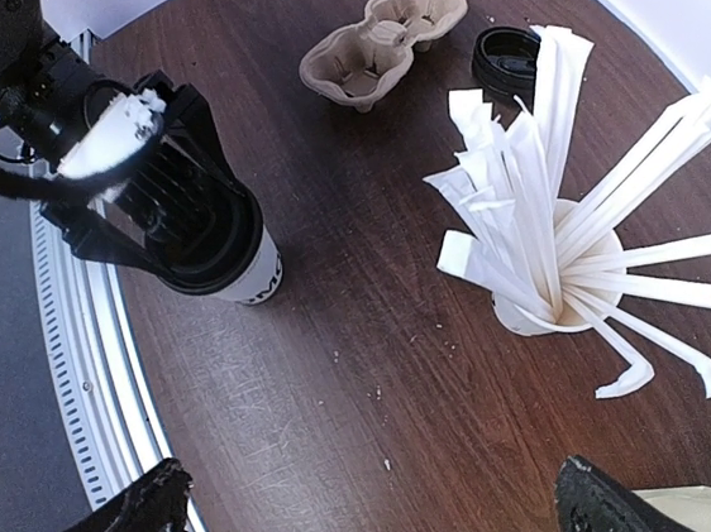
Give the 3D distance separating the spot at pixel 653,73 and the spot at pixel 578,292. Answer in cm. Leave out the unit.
36.2

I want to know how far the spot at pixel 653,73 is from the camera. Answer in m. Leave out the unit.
0.403

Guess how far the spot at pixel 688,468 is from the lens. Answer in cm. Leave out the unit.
27.9

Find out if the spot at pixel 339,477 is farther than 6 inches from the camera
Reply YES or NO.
YES

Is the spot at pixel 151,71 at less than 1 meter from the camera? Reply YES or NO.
YES

